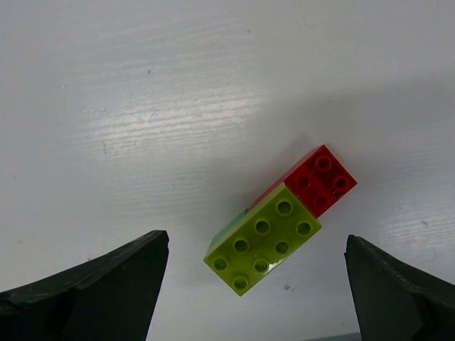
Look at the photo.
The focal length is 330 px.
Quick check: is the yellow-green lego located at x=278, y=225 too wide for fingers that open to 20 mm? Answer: yes
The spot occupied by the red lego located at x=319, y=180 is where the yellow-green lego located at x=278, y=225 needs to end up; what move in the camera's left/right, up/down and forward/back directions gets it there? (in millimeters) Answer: right: 25 mm; up: 26 mm; forward: 16 mm
